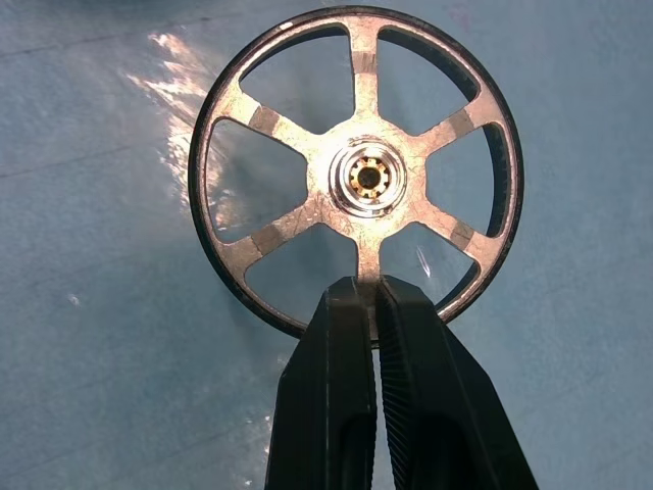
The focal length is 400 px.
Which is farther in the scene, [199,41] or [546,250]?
[546,250]

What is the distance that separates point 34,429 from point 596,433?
0.265 meters

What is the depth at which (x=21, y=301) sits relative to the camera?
137mm

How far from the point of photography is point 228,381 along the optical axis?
0.160 meters

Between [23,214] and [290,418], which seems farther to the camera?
[23,214]

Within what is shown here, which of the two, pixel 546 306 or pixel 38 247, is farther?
pixel 546 306

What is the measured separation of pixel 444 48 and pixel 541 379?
0.185 meters

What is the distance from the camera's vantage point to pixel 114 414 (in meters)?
0.146

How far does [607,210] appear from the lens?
0.225 metres

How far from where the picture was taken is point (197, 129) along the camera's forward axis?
3.51 inches

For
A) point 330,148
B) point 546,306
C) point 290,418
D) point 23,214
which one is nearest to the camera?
point 290,418

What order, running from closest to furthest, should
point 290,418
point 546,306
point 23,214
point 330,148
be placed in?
point 290,418
point 330,148
point 23,214
point 546,306

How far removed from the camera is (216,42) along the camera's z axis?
15.4 cm

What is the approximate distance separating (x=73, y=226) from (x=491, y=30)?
0.207m

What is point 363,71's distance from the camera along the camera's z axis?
3.61 inches

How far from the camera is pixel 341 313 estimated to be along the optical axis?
77 mm

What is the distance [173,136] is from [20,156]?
2.01 inches

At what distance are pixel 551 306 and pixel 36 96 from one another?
24.7 cm

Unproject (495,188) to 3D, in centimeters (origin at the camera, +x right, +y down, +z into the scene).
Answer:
(4.4, -1.5, 10.3)

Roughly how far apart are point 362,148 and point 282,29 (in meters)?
0.032

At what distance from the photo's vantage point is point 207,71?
0.154 meters

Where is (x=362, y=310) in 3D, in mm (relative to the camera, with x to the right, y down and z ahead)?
(8, 13, 78)

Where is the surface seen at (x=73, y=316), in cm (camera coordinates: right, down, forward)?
(-8.8, 2.5, 14.2)
